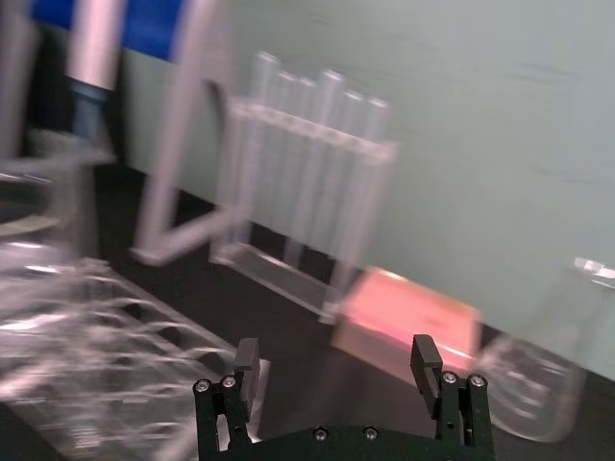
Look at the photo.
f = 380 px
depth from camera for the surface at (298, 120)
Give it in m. 0.366 meters
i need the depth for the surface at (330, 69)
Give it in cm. 72.7 centimeters
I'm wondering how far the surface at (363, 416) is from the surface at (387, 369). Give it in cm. 5.7 centimeters
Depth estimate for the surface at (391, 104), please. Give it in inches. 27.3 inches
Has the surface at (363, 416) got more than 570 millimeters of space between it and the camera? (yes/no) No
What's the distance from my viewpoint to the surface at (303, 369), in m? 0.340 meters
